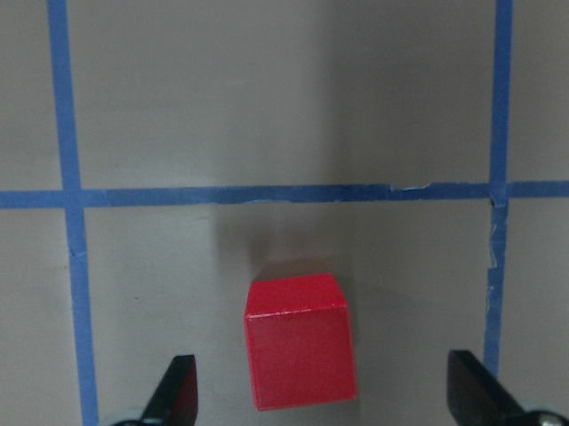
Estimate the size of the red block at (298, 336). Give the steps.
Actual size ≈ 6.4 cm
Edges: (291, 278), (306, 403)
Size in pixels = sqrt((306 - 291)^2 + (403 - 278)^2) = 126 px
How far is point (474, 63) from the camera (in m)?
0.223
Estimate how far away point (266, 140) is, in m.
0.224
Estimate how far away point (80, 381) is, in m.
0.239
